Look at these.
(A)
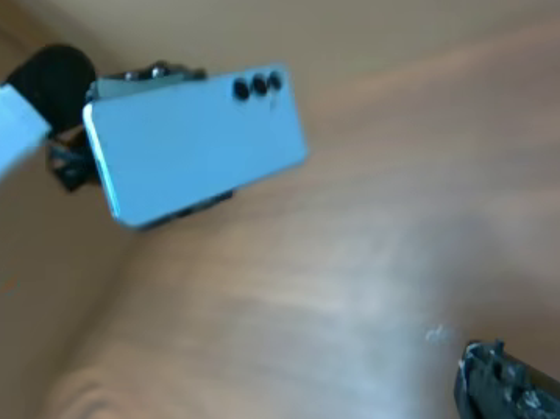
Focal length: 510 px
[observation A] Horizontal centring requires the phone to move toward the right.
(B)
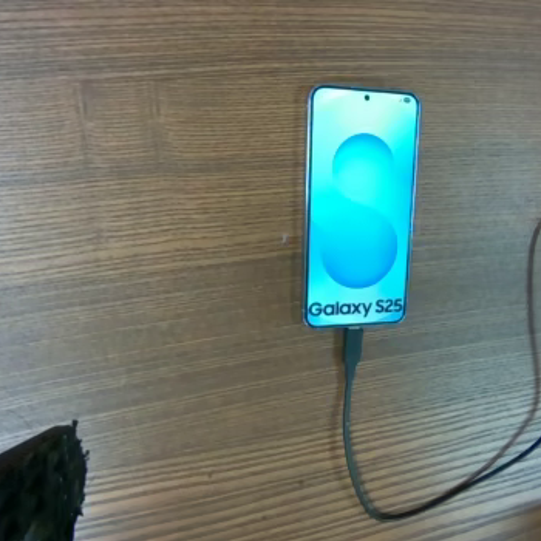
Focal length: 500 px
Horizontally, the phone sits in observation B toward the right.
